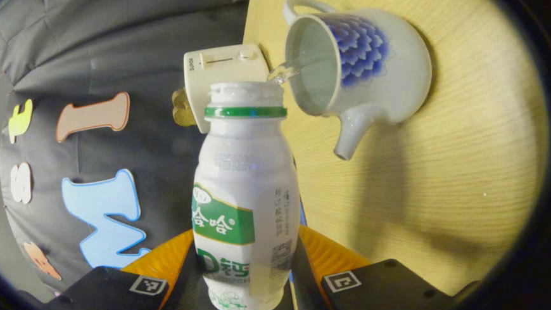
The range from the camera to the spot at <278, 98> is 9 centimetres.
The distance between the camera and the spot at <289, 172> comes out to 9 centimetres.
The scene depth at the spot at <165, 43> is 51 centimetres.
